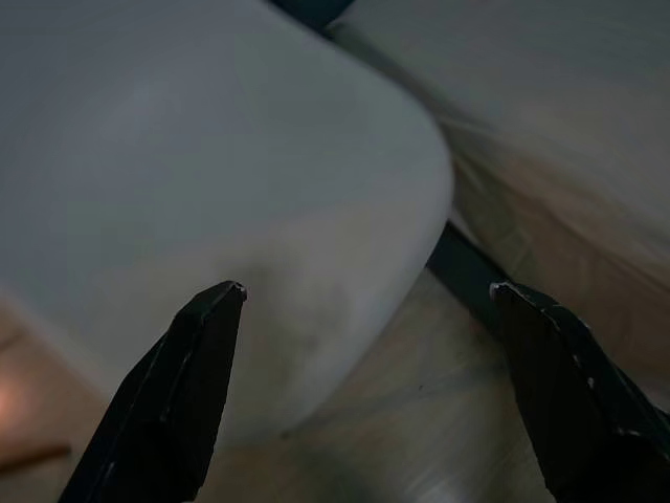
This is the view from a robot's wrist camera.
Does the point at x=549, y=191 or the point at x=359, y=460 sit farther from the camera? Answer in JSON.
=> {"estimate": "point at x=359, y=460"}
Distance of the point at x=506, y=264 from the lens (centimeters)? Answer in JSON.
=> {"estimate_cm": 56.7}
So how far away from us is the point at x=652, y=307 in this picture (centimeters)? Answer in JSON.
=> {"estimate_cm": 41.9}
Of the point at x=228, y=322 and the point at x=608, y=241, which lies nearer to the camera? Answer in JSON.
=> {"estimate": "point at x=228, y=322"}
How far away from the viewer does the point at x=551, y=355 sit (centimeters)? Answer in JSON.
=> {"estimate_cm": 8.1}
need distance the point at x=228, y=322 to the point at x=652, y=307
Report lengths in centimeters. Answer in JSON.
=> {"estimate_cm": 46.4}
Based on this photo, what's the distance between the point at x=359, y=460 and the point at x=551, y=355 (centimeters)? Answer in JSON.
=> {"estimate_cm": 74.9}
